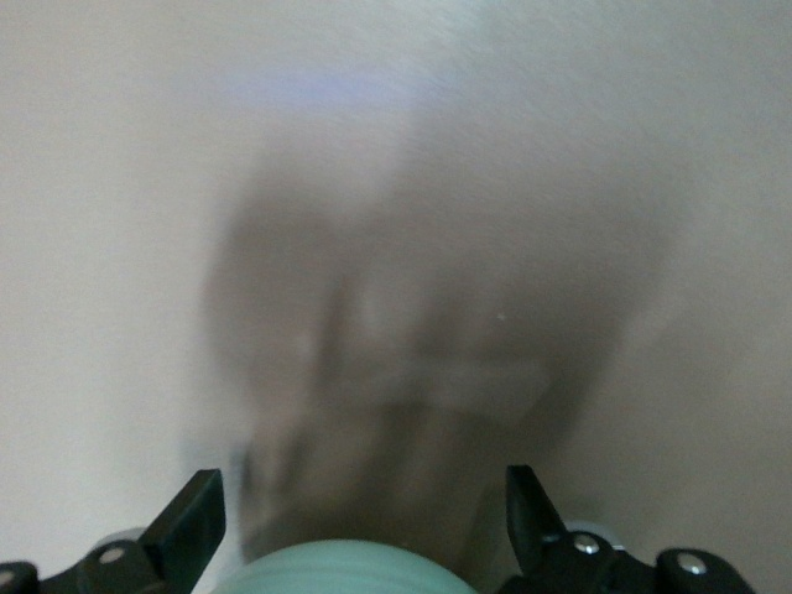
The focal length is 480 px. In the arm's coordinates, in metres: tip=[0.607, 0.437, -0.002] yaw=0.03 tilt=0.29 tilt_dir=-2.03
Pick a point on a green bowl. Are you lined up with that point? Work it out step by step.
Green bowl: at (326, 566)
Spot straight below the gripper: (367, 473)
Gap right in the image: about -0.008 m
Gap up in the image: about -0.016 m
Image right, in the arm's axes = (cos(yaw), sin(yaw)) = (cos(0.03), sin(0.03)) = (1.000, 0.030)
Image up, in the arm's axes = (-sin(yaw), cos(yaw)) = (-0.030, 1.000)
Move = gap right * image right + gap up * image up = -0.008 * (1.000, 0.030) + (-0.016) * (-0.030, 1.000) = (-0.008, -0.016) m
Target = tip + move = (0.607, 0.437) + (-0.008, -0.016) = (0.599, 0.421) m
Length of the move = sqrt((-0.008)^2 + (-0.016)^2) = 0.018 m
Lined up (within 0.02 m)? 0.018 < 0.02, so yes
